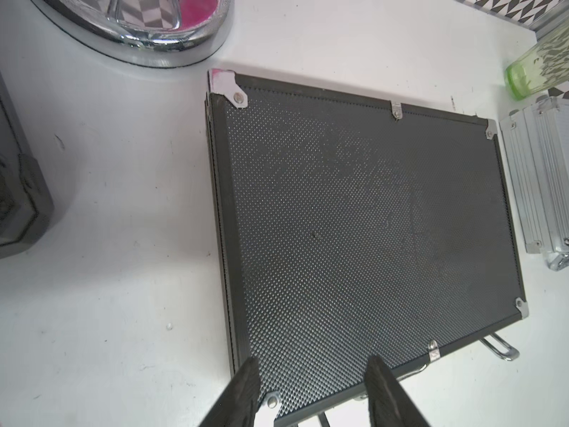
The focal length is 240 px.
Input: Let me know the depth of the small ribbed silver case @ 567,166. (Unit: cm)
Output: 31.9 cm
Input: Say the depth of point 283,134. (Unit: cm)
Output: 18.1 cm
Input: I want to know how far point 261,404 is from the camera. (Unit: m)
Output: 0.149 m
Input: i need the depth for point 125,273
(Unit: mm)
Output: 165 mm
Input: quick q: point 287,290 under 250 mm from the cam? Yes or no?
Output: Yes
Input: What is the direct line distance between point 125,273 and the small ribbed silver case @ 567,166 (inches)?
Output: 20.8 in
